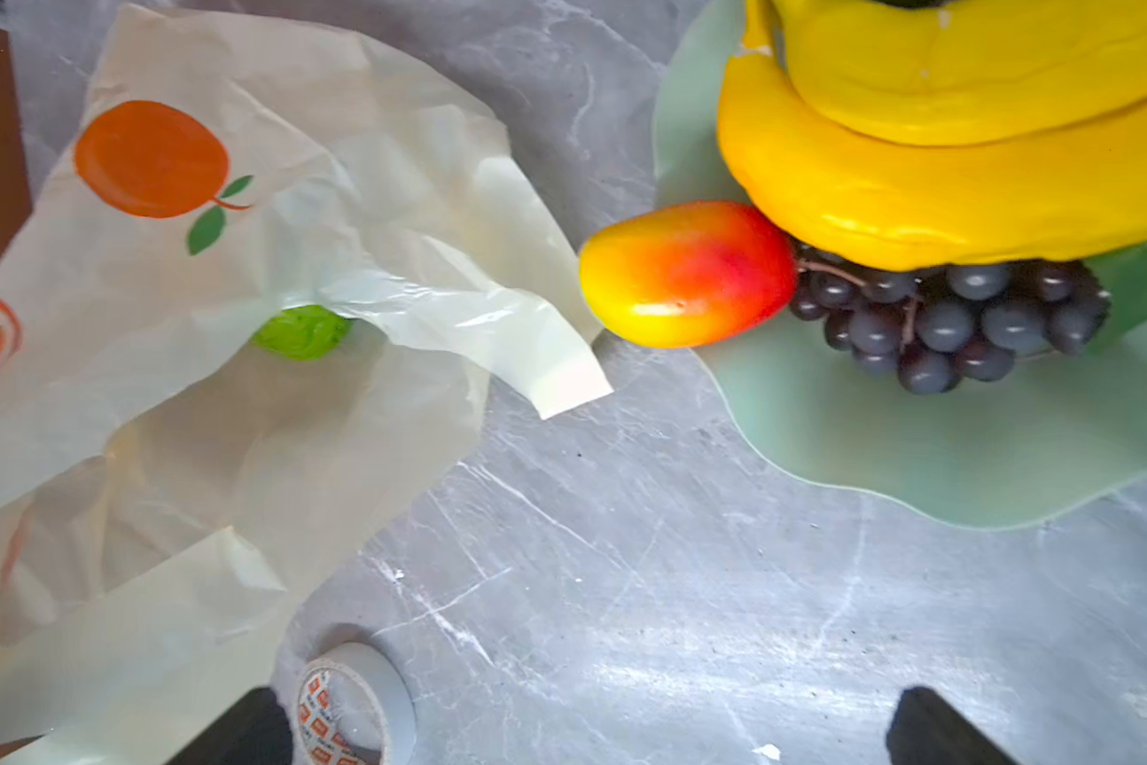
If you set aside whichever of the yellow fruit at pixel (1057, 49) and the mango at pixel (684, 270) is farther from the camera, is the yellow fruit at pixel (1057, 49) what remains?
A) yes
B) no
A
Suppose a robot drags the bumpy green ball a little to the right. Relative to the image, is that away from the centre or toward the centre?
A) toward the centre
B) away from the centre
A
Which side edge of the frame is the bumpy green ball farthest from: right or left?
A) right
B) left
A
Which side edge of the frame is the pale green dish at pixel (1010, 451) closest to: right or left?
A) right
B) left
A
If the true camera distance of the yellow fruit at pixel (1057, 49) were mistakenly recorded as the distance of the mango, would the recorded value for the mango be too high or too low?
A) too high
B) too low
B
If the mango tows the yellow fruit at pixel (1057, 49) behind it, which way is the pair heading in the image, right or left?
A) right
B) left
B
